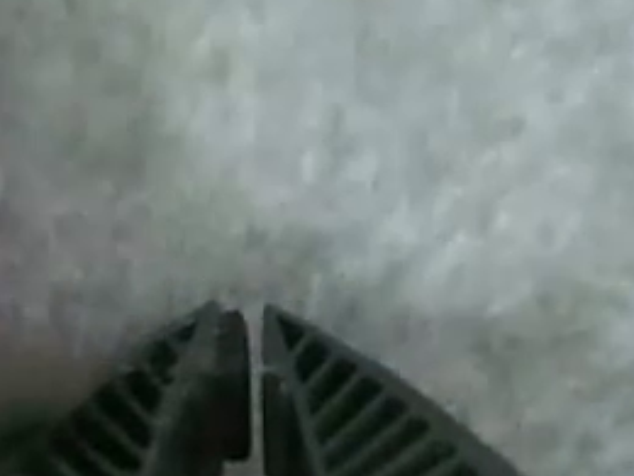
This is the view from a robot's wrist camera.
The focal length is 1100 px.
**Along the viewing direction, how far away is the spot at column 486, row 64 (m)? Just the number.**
0.124

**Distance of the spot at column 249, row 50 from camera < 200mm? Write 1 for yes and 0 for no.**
1

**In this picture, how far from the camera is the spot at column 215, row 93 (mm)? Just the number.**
123

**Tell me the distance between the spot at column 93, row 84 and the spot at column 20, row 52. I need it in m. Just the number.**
0.009

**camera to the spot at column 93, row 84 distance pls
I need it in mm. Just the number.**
123

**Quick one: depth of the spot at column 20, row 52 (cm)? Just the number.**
12.2

